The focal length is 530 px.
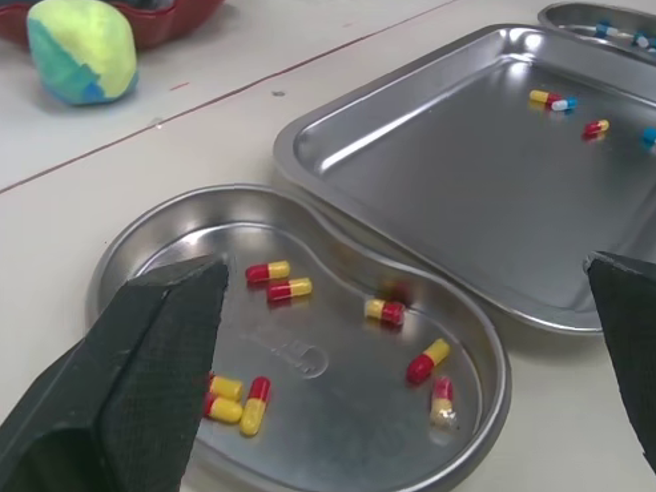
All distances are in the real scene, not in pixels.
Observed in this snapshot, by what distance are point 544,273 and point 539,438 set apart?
0.299ft

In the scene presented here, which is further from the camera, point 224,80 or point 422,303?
point 224,80

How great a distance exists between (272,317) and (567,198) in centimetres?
18.7

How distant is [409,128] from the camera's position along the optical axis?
13.84 inches

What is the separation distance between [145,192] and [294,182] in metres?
0.087

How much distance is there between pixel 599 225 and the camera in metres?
0.280

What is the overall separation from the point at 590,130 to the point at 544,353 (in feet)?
0.669

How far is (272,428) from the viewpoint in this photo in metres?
0.194

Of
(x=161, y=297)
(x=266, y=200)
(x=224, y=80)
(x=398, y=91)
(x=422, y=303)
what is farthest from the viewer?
(x=224, y=80)

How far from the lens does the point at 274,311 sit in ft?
0.770

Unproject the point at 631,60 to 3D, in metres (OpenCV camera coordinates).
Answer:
(0.242, -0.148, 0.392)

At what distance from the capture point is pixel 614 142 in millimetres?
343

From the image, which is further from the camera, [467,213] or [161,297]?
[467,213]

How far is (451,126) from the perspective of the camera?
0.354m

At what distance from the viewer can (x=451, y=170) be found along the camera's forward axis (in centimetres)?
31.6

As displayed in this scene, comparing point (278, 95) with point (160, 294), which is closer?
point (160, 294)

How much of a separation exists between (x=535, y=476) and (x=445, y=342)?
60 millimetres

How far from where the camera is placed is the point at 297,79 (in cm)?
39.7

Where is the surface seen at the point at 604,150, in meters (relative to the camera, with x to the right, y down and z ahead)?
(0.186, -0.064, 0.336)

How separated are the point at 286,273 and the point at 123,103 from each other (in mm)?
203

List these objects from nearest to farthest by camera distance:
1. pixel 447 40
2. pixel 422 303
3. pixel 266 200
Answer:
1. pixel 422 303
2. pixel 266 200
3. pixel 447 40

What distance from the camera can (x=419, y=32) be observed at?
1.554 ft

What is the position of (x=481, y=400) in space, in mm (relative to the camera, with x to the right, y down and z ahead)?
(59, 60, 200)
